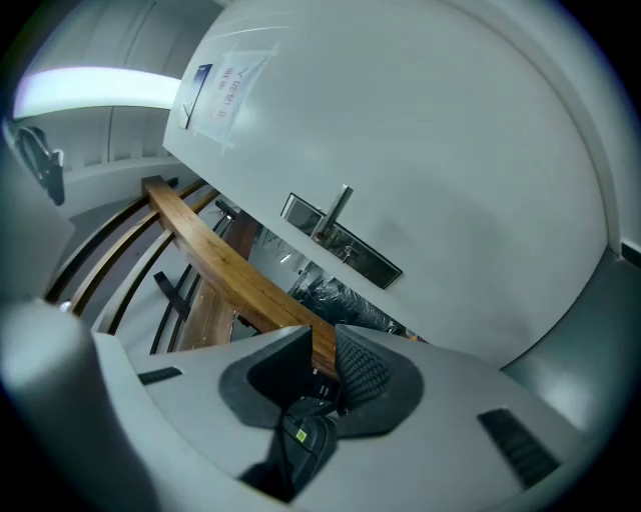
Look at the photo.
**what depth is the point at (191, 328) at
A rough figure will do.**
474 millimetres

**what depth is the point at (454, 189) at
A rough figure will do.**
244 millimetres

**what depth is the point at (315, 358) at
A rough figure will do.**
569 millimetres

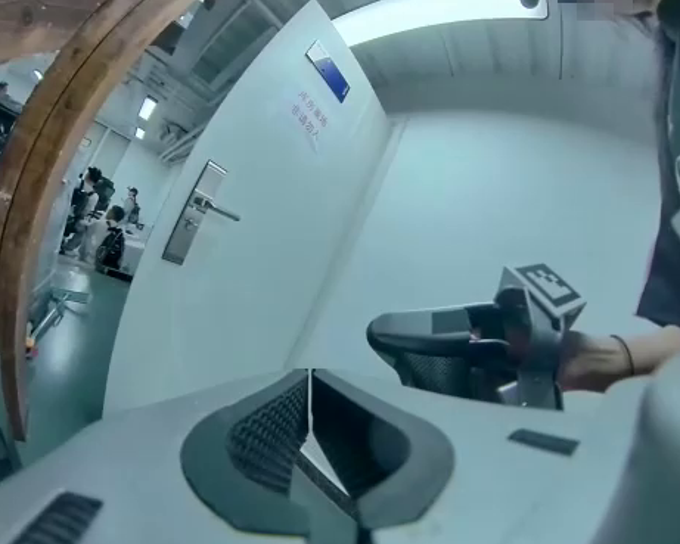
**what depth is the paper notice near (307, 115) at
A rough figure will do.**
792 millimetres

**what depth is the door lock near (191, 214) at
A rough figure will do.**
584 millimetres

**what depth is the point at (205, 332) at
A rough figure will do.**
768 millimetres

